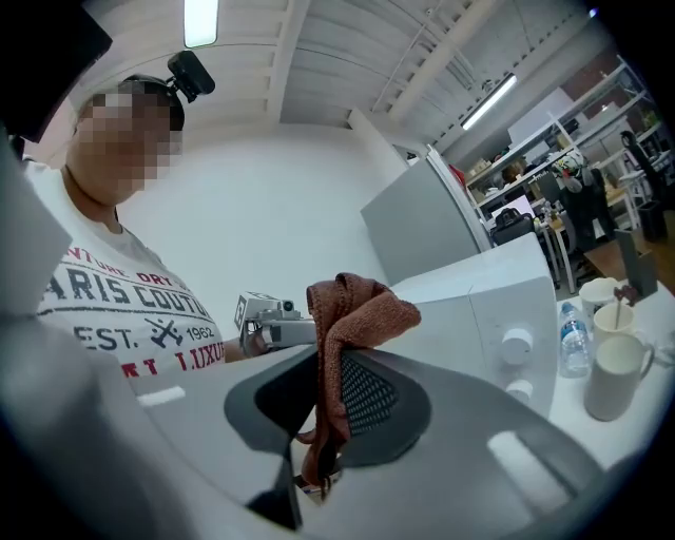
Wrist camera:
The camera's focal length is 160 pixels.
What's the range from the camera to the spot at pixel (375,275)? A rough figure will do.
1051 millimeters
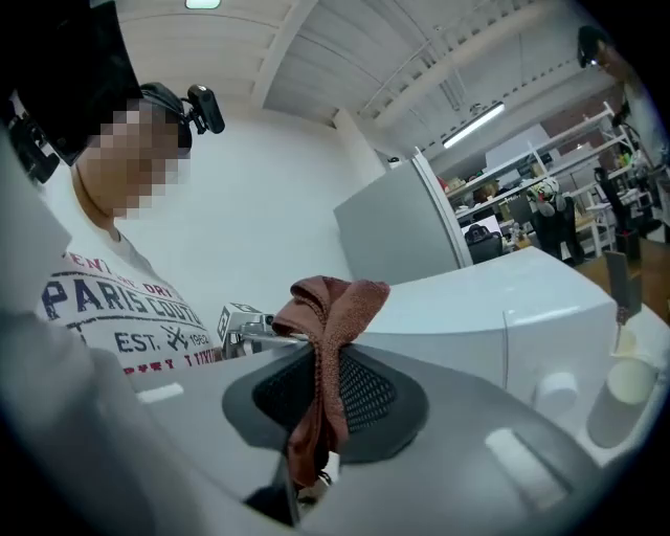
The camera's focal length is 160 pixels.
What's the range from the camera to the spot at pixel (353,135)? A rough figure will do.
1400 millimeters
